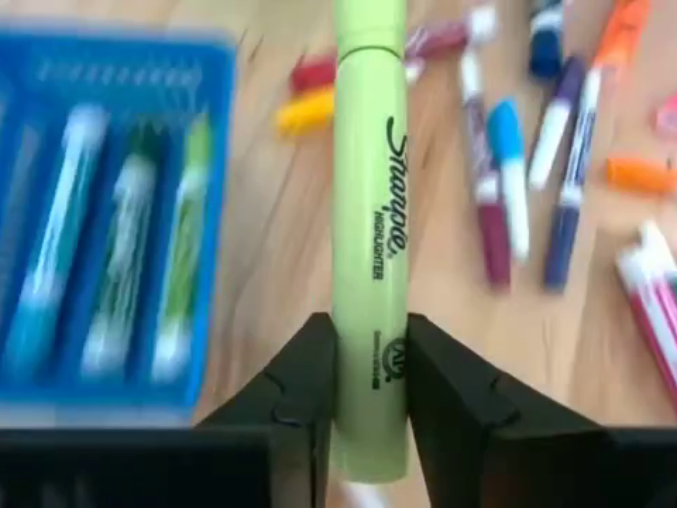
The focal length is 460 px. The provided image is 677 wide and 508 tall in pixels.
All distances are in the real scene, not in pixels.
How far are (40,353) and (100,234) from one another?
0.059 metres

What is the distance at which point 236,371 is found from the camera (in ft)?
0.687

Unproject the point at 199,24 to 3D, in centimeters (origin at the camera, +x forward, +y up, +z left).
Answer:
(26.1, 13.2, 8.0)

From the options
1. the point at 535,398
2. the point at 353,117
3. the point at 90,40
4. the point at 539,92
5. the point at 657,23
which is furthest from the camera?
the point at 657,23

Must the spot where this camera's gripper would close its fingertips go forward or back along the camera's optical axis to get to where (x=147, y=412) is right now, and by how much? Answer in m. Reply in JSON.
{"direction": "forward", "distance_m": 0.039}

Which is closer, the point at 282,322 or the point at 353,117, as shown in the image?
the point at 353,117

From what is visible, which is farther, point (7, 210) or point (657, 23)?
point (657, 23)

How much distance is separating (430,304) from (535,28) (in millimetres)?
172

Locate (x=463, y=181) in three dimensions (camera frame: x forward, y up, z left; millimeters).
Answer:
(245, 39, -66)

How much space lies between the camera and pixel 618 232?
244mm

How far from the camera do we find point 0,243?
0.197 m

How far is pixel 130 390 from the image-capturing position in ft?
0.502

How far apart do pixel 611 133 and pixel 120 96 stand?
0.859ft

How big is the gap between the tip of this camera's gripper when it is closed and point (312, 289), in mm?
115

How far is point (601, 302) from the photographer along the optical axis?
23.2cm

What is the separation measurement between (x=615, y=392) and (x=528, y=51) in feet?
0.641

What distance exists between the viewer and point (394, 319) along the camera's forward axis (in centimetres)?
9.6

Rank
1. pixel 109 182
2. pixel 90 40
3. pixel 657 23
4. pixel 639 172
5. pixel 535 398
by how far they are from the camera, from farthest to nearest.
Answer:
pixel 657 23
pixel 639 172
pixel 109 182
pixel 90 40
pixel 535 398

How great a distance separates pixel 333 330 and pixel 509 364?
0.505 ft

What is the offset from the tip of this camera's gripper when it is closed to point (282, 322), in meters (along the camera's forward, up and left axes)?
(0.108, -0.012, 0.034)

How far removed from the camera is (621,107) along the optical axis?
26.6 cm

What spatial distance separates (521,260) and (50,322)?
22.4cm

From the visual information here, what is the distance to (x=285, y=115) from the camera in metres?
0.240

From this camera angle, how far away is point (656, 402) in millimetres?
220

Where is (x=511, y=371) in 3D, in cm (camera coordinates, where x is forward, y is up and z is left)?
(21.9, -5.6, -8.2)

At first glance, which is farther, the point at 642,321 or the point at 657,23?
the point at 657,23

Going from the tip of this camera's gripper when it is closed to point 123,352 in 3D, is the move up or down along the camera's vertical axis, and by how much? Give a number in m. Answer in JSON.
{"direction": "down", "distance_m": 0.022}
